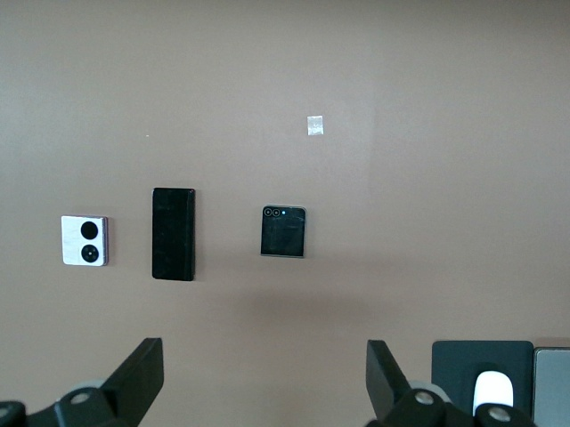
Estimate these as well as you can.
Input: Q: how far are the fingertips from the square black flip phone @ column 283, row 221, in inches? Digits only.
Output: 16.1
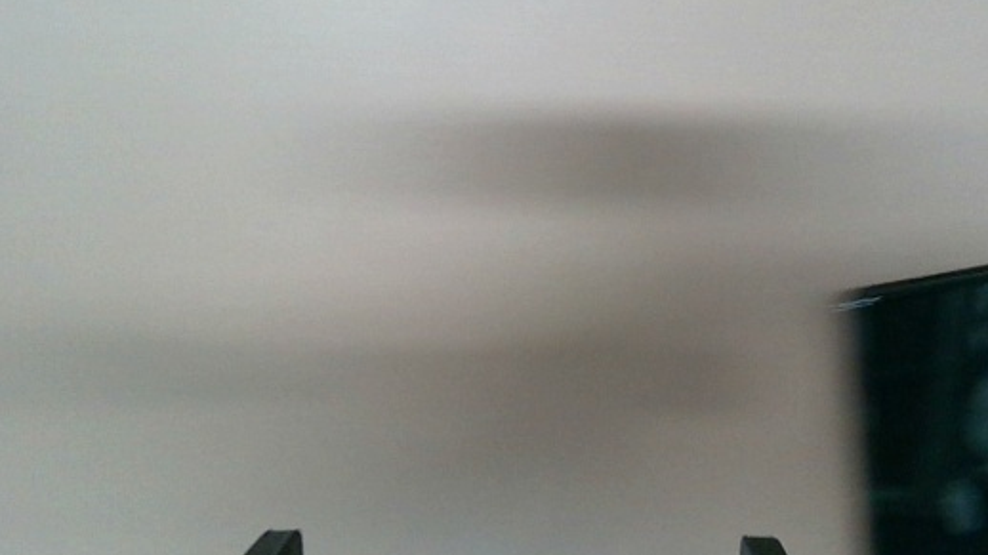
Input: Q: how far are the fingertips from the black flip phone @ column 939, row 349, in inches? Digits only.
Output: 8.5
